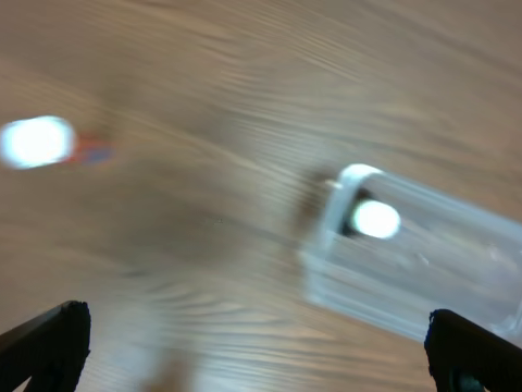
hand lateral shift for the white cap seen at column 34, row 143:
Left by 15.7cm
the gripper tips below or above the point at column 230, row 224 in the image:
Below
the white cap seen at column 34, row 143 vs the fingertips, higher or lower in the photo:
Higher
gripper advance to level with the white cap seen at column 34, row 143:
16.8cm
